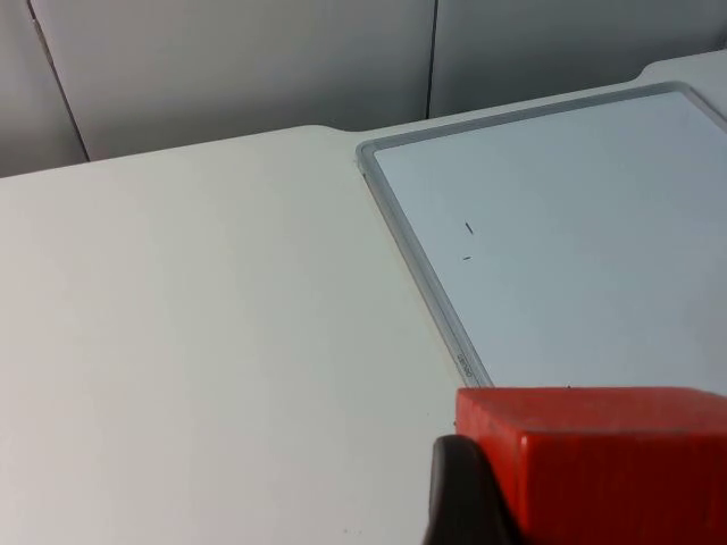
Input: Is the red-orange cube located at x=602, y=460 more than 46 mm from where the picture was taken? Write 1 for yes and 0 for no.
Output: 1
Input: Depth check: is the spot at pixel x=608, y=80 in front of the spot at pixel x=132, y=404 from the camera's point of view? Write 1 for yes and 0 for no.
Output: 0
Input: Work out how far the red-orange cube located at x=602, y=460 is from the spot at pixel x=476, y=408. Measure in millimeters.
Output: 32
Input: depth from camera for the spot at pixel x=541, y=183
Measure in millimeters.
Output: 701
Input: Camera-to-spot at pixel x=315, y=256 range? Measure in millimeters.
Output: 642
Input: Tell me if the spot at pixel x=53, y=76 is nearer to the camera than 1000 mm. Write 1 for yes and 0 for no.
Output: 1
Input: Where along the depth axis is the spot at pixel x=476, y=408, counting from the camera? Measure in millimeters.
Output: 130
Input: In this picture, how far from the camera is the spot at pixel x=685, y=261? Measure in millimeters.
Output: 625
